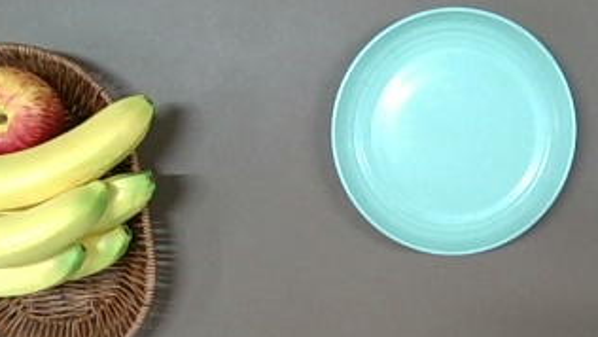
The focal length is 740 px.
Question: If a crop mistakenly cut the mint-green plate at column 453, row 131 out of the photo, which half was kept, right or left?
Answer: left

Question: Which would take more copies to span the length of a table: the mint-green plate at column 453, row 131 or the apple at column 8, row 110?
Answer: the apple

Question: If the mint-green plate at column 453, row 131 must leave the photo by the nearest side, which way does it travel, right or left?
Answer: right

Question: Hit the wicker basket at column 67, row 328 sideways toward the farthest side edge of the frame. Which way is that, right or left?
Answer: right

